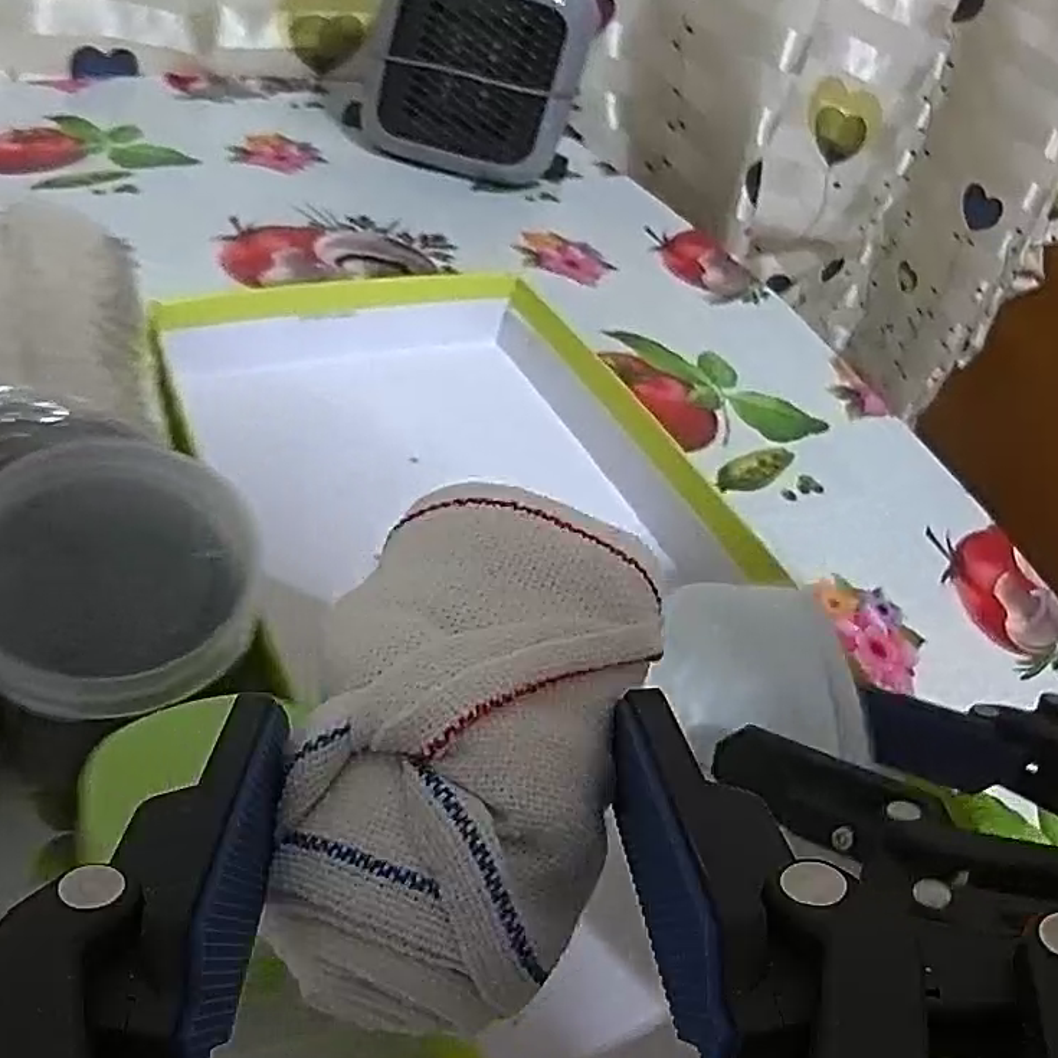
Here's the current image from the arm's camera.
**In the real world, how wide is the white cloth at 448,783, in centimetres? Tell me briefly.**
Roughly 4 centimetres.

